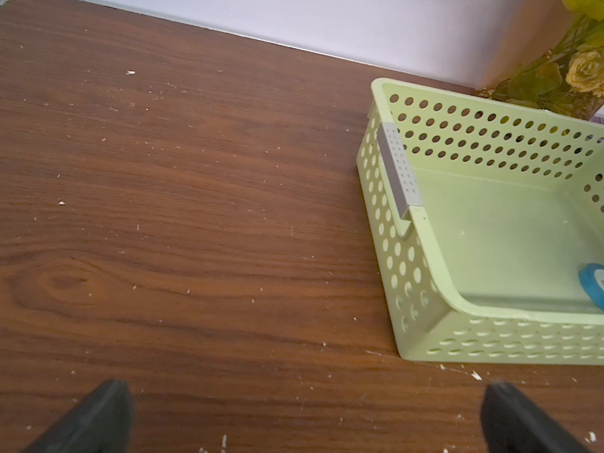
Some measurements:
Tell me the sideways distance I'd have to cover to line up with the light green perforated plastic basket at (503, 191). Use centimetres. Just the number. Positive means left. -21.6
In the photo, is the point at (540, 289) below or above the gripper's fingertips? above
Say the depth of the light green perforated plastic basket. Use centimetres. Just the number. 38.8
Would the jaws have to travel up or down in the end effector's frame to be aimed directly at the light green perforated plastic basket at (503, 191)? down
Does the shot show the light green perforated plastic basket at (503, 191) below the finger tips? no
